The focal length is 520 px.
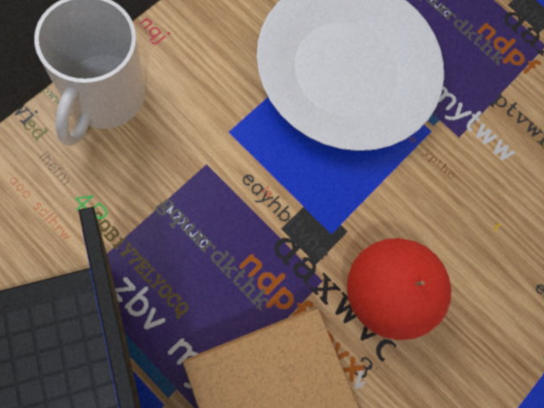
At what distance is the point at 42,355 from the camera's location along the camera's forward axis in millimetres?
407

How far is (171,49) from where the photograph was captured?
1.647 ft

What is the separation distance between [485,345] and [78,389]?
0.353 meters

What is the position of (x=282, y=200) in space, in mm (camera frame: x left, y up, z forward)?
(-9, 4, 482)

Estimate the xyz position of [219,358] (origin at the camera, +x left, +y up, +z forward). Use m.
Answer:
(0.039, -0.116, 0.390)

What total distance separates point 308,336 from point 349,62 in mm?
276

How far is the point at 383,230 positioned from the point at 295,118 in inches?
5.24

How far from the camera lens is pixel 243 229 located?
0.470 metres

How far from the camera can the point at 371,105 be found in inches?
20.29

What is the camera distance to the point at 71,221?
448mm

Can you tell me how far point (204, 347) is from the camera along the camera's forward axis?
44.0cm

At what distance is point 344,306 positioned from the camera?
46.7cm

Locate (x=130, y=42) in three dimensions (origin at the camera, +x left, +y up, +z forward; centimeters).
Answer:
(12.2, 13.9, 44.0)

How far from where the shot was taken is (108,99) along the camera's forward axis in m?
0.420

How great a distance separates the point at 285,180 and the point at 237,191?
46 mm

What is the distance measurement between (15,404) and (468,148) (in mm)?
465

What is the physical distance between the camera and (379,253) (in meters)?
0.418
